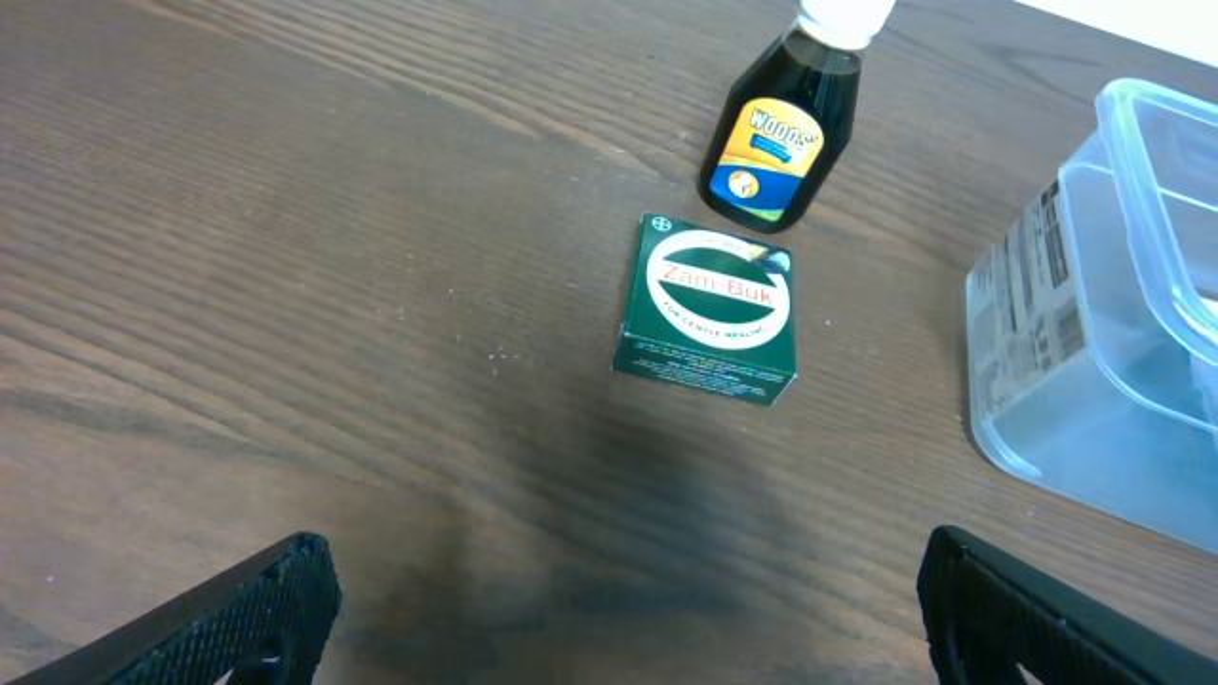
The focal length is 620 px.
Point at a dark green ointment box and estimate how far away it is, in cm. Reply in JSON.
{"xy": [708, 326], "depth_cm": 22.4}
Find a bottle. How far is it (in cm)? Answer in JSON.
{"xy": [785, 130], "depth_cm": 24.8}
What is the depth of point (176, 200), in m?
0.240
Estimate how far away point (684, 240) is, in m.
0.242
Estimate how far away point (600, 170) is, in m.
0.293
